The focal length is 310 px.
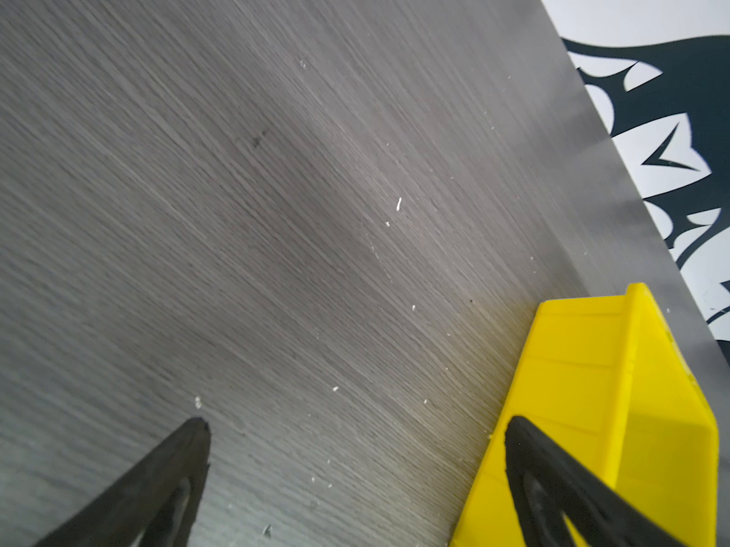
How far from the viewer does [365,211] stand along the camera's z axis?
198 millimetres

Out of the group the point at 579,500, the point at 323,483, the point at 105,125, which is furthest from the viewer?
the point at 323,483

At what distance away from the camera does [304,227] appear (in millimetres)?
172

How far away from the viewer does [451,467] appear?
0.21 metres

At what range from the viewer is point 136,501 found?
62 millimetres

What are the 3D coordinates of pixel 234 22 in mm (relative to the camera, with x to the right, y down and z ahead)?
(-73, -130, 162)

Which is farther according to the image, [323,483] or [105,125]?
[323,483]

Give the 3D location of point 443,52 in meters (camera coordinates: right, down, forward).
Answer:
(0.067, -0.181, 0.270)

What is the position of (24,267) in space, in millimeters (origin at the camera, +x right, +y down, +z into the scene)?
(-126, -2, 104)

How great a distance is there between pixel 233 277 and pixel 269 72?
0.11m

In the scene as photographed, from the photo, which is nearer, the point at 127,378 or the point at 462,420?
the point at 127,378

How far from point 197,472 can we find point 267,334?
0.230 feet

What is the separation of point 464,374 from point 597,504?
168mm

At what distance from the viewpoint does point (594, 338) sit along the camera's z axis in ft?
0.78

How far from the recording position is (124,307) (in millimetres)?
119

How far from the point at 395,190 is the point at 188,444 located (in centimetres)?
18.0

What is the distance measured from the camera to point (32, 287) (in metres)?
0.10

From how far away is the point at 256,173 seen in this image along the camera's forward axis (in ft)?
0.52

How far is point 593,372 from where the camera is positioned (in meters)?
0.22

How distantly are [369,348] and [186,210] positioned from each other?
0.398 feet

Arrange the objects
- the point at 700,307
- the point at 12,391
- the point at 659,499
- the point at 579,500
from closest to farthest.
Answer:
the point at 579,500 < the point at 12,391 < the point at 659,499 < the point at 700,307

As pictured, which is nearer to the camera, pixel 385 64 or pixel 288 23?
pixel 288 23

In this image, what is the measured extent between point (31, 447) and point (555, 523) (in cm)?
16.6
